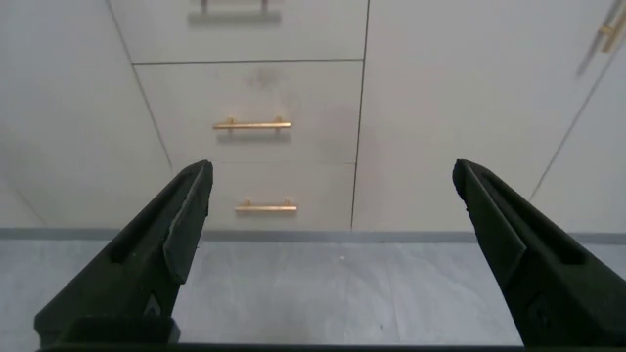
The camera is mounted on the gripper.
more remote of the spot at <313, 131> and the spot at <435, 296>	The spot at <435, 296>
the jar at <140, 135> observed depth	No jar visible
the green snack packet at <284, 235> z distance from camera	Not in frame
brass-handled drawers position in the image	<253, 98>
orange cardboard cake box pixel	Not in the image
